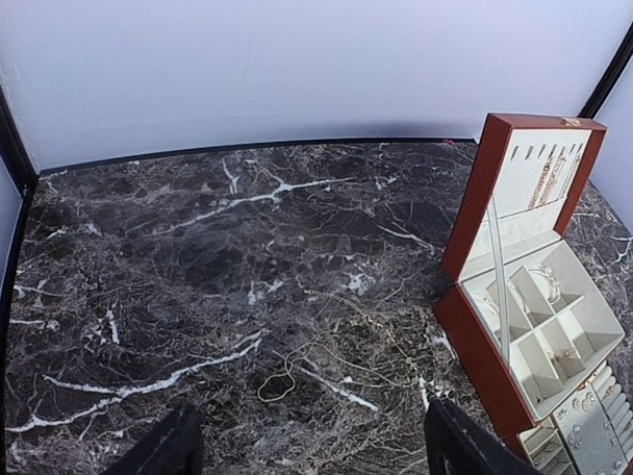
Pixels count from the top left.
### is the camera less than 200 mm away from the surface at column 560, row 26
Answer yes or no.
No.

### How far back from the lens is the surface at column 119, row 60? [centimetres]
36.1 cm.

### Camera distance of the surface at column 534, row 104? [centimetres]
64.7 cm.

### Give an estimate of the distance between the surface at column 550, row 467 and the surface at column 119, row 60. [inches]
27.3 in.

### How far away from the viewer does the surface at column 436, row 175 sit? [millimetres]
550 mm.

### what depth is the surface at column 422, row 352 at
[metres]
0.357 m.

